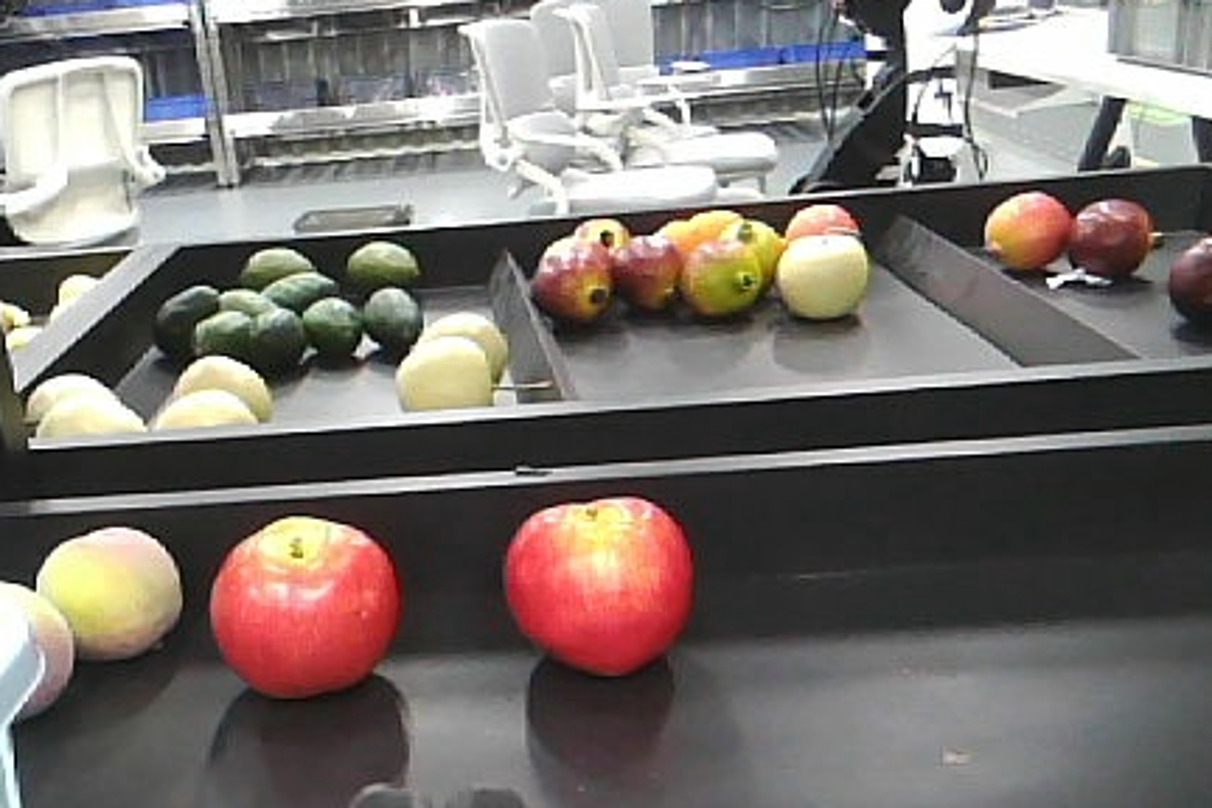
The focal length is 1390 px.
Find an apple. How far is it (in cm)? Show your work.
Pixel: (307, 601)
Opposite edges: (211, 607), (399, 607)
Apparent size = 399 - 211 = 188 px
Physical size ≈ 9.8 cm
Distance = focal length * physical size / apparent size = 1390 * 9.8 / 188 = 72.5 cm
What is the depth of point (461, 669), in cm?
76.0
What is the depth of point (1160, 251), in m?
1.46
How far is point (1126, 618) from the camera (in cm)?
74.7
